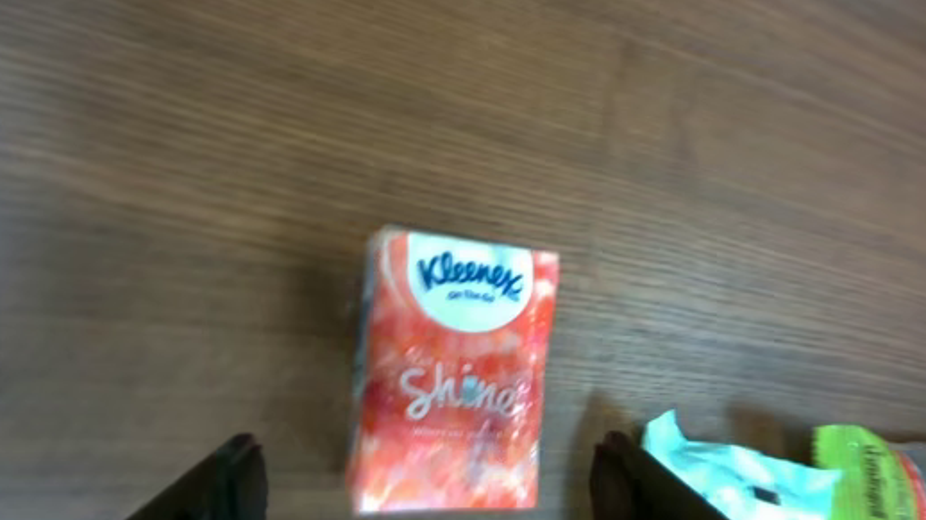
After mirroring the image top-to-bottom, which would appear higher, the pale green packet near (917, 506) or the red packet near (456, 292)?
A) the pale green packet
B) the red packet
A)

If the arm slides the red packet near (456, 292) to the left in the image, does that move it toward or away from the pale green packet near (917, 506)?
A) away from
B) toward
A)

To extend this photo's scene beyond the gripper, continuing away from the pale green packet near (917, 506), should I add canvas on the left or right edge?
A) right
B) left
B)

